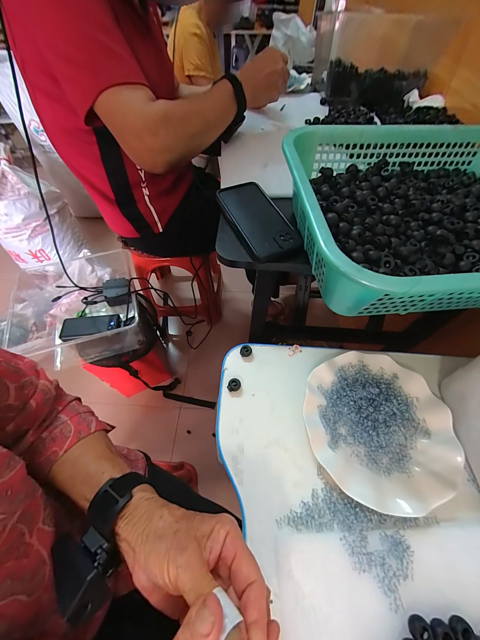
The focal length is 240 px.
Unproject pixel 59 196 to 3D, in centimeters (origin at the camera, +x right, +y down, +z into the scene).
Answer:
(-82.3, -56.2, 108.4)

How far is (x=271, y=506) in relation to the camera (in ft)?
0.887

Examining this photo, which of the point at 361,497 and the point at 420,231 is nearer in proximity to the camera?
the point at 361,497

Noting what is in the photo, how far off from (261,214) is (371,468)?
0.381 meters

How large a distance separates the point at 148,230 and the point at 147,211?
0.051m

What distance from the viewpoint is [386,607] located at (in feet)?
0.736

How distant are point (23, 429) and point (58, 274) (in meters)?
1.215

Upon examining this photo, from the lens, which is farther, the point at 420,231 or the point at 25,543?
the point at 420,231

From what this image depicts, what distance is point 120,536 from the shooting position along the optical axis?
215mm

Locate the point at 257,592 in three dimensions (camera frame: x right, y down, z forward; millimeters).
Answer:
(13, 208, 182)

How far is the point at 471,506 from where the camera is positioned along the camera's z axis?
27.7 cm

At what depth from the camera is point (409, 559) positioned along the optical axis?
240 millimetres

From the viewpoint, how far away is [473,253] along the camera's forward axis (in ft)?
0.936

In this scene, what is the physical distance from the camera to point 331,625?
0.734 ft

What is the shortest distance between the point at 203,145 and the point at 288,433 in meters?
0.544

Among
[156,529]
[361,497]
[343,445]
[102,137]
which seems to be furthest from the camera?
[102,137]

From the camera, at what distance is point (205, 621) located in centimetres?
15.1

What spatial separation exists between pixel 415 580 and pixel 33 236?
1.472m

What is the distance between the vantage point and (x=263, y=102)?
585mm

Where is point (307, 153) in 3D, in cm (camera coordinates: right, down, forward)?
(10.2, -25.1, 35.9)

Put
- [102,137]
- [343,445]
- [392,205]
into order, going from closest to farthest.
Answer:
1. [343,445]
2. [392,205]
3. [102,137]

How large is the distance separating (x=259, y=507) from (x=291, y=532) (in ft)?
0.134

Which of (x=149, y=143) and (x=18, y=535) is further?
(x=149, y=143)
